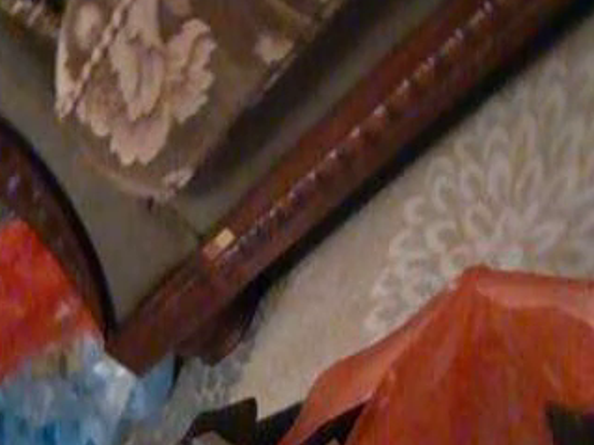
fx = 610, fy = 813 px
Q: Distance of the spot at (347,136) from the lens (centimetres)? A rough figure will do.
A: The camera is 79 centimetres from the spot at (347,136).
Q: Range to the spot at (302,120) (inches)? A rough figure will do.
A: The depth is 31 inches.
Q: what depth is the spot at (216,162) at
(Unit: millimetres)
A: It's roughly 836 millimetres from the lens.
